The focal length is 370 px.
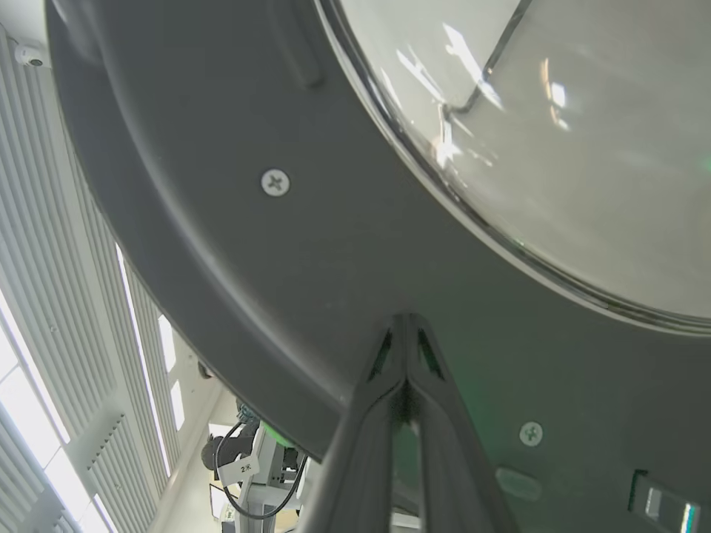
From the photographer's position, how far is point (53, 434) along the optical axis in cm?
204.4

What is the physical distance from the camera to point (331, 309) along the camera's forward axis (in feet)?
0.35

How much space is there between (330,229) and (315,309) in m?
0.02

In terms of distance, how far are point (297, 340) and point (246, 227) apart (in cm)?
3.6

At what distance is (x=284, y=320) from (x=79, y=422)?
272.3 cm

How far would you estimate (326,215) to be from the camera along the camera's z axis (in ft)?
0.36

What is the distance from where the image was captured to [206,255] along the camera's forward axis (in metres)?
0.11

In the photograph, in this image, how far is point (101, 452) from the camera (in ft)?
7.67

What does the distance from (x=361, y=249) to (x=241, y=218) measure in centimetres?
3.6

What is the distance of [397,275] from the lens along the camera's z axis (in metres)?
0.11

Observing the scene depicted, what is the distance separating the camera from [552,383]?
0.364ft

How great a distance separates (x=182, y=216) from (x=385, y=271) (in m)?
0.06

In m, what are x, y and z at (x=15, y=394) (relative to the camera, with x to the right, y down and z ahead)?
(-1.623, 0.611, 1.828)

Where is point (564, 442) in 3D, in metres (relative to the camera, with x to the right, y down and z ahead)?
(0.069, 0.058, 0.112)

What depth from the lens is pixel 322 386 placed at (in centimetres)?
10.6

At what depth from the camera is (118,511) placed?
2.54m

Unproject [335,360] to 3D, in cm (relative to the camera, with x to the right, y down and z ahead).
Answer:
(-0.5, 2.7, 10.6)
